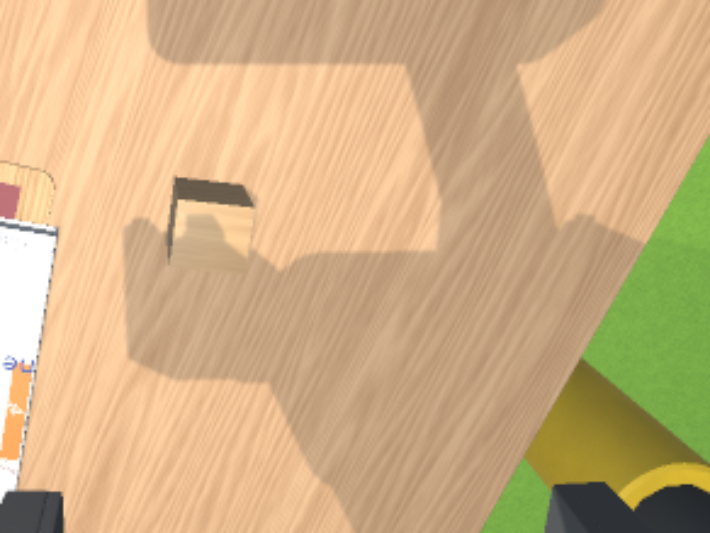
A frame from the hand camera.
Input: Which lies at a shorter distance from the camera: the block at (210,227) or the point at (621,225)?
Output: The block at (210,227).
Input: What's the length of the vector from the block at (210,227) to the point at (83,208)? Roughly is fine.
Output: 3 inches.
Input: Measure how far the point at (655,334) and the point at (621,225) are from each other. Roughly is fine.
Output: 44 inches.
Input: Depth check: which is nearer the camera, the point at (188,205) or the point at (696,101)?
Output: The point at (188,205).
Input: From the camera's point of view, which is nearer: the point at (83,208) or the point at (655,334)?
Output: The point at (83,208).
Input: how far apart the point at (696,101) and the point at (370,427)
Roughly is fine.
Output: 10 inches.
